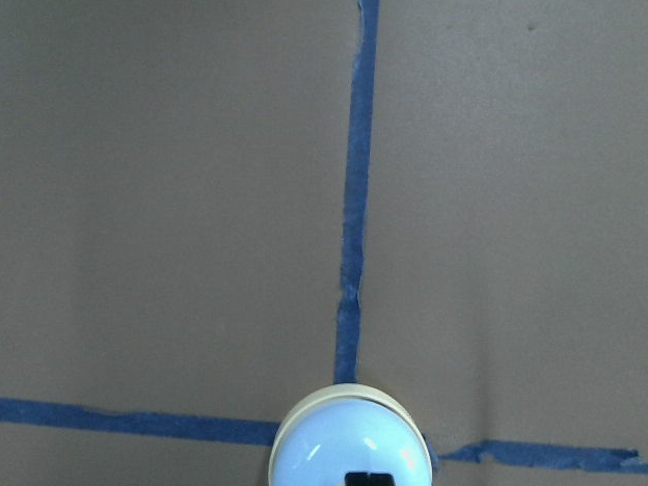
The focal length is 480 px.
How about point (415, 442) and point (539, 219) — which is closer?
point (415, 442)

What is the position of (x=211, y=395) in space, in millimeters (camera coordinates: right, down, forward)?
(-49, 66, 208)

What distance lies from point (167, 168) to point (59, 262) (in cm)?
6.3

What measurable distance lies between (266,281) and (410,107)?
103 millimetres

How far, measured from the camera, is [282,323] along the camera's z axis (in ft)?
0.689

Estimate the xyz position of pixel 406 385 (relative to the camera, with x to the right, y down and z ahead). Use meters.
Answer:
(0.036, 0.062, 0.209)

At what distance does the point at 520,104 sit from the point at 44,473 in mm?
268

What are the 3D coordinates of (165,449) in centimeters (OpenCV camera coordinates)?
(-6.9, 9.0, 20.8)

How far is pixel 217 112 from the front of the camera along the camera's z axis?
0.712ft

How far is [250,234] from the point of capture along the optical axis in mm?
213

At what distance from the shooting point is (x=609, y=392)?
0.688 ft

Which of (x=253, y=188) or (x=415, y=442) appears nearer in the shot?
(x=415, y=442)

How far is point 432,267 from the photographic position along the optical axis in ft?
0.697

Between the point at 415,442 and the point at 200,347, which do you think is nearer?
the point at 415,442

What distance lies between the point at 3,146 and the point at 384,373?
0.199 metres

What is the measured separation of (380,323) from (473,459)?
0.070 metres

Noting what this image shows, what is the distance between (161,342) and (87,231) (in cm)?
6.0

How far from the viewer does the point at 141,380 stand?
20.9 cm

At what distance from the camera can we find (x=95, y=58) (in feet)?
0.719

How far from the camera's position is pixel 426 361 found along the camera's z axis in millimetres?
210

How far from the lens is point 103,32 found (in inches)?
8.69
